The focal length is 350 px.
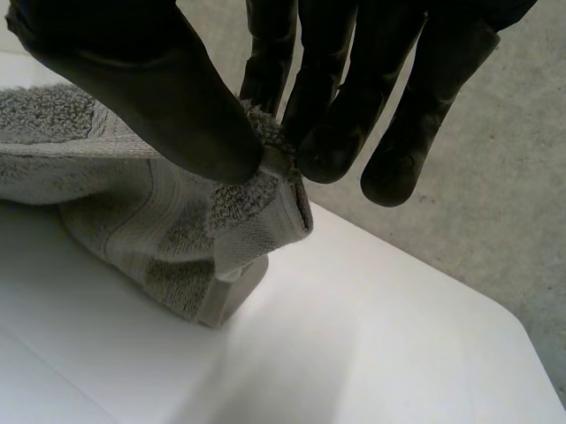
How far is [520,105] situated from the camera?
54.3 cm

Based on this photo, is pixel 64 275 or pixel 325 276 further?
pixel 325 276

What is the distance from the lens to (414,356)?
15.05 inches

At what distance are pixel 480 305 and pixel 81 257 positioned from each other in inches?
23.32

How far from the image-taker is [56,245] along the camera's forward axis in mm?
309

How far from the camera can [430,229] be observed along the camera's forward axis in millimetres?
637

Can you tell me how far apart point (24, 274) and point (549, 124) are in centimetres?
69.8

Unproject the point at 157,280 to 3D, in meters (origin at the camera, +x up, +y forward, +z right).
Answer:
(-0.060, 0.292, -0.103)

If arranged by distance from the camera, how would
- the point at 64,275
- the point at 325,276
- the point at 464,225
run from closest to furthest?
the point at 64,275, the point at 325,276, the point at 464,225

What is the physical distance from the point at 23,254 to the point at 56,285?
43 millimetres

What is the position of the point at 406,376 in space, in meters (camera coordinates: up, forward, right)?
(-0.169, 0.347, 0.127)

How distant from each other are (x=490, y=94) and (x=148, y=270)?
570mm

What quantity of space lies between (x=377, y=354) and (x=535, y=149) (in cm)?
43.5

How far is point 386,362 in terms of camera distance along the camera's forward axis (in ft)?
1.16

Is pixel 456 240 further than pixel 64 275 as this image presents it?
Yes

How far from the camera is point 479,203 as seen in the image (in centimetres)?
59.7

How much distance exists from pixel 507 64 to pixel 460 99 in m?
0.08

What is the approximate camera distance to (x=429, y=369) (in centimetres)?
37.2

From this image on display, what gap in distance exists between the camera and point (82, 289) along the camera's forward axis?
28.4 cm

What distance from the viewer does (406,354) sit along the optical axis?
14.95 inches

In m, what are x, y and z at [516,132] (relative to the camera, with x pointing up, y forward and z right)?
(0.124, 0.552, 0.379)

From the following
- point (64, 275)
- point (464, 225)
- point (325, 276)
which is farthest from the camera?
point (464, 225)

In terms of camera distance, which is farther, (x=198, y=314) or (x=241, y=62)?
(x=241, y=62)
